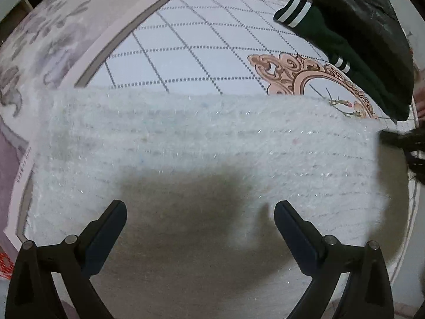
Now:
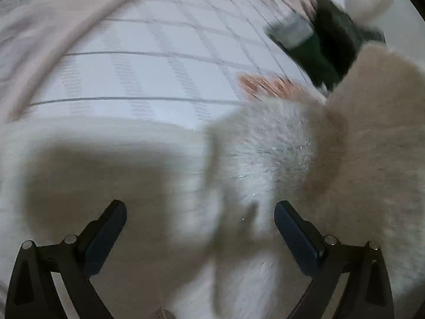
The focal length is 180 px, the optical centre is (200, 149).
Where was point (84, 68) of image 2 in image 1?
[118, 65]
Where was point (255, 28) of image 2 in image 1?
[263, 17]
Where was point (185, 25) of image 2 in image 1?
[199, 23]
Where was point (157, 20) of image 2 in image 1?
[174, 24]
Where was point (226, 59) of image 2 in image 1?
[237, 45]
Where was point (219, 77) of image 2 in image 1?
[231, 59]
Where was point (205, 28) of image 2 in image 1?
[216, 23]
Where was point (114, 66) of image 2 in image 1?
[142, 61]
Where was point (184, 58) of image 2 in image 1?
[199, 49]
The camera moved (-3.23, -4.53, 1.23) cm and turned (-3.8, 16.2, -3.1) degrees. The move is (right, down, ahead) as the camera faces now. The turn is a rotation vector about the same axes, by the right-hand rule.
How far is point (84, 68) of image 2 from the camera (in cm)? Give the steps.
Match in image 1: (118, 65)
Lens distortion: too large to triangulate
Depth ≈ 14.0 cm
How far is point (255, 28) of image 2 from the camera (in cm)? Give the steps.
Match in image 1: (263, 17)
Lens distortion: too large to triangulate
Depth ≈ 22.8 cm
